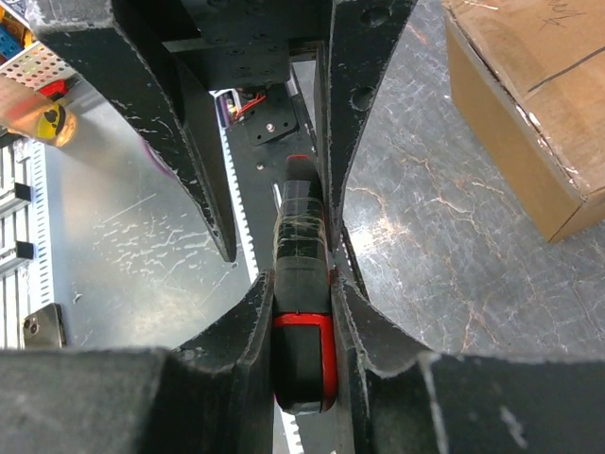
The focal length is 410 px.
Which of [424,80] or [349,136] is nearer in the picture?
[349,136]

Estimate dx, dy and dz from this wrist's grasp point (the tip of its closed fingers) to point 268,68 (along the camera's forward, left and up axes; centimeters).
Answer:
(2.1, 1.5, 8.3)

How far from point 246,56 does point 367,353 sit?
123 millimetres

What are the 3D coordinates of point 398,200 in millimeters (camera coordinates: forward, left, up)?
(465, -110, 31)

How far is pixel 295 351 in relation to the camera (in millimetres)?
106

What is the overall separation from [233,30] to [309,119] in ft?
1.345

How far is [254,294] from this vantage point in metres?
0.114

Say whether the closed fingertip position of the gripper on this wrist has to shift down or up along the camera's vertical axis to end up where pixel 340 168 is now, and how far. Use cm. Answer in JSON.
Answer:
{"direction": "up", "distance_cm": 3.9}

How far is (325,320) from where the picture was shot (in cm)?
11.1

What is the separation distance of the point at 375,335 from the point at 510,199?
393 mm

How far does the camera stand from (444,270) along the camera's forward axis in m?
0.429

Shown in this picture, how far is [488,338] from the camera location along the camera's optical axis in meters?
0.399

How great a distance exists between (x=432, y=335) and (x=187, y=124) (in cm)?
36.1

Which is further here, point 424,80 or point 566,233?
point 424,80

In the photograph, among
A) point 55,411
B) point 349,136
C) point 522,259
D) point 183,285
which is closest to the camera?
point 55,411

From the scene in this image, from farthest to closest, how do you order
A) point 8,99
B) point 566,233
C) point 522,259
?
point 8,99 → point 522,259 → point 566,233

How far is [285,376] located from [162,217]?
0.524 metres

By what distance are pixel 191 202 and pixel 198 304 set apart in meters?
0.141

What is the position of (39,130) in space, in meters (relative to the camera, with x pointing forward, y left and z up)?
(0.678, 0.435, 0.159)

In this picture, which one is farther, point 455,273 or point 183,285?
point 183,285

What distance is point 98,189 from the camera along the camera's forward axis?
25.62 inches

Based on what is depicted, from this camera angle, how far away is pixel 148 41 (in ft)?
0.382

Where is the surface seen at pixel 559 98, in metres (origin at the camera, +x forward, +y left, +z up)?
(0.275, -0.176, 0.088)

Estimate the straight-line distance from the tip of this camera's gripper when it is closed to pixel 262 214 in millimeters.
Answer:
381

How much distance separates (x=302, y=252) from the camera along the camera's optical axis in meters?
0.131

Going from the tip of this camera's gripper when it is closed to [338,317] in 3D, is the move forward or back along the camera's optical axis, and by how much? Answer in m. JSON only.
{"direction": "back", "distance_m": 0.051}

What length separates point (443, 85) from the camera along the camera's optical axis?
0.473 m
